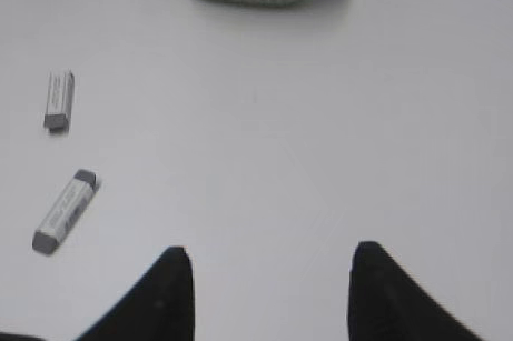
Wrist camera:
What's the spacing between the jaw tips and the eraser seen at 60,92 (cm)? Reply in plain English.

The gap is 37.8 centimetres.

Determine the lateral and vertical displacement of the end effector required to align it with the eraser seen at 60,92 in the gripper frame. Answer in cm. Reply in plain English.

It's 16.6 centimetres left and 5.2 centimetres down.

